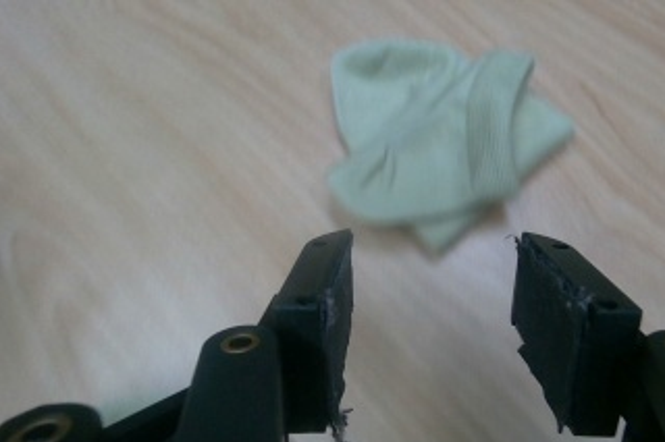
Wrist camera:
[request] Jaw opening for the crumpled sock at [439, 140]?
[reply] A gripper closing on the crumpled sock at [439, 140] needs an opening of about 0.090 m.
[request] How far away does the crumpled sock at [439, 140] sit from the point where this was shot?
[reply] The crumpled sock at [439, 140] has a depth from the camera of 0.181 m.
